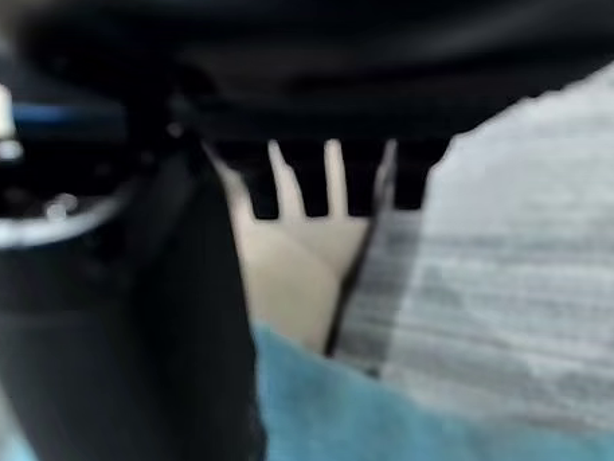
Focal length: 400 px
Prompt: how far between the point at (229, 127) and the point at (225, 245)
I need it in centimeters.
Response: Roughly 2.8 cm

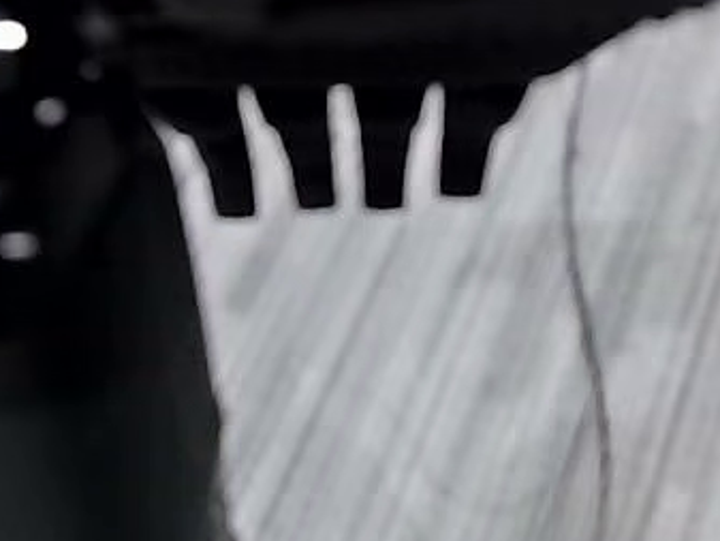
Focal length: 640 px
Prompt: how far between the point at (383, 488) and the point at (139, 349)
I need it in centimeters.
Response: Roughly 62.8 cm

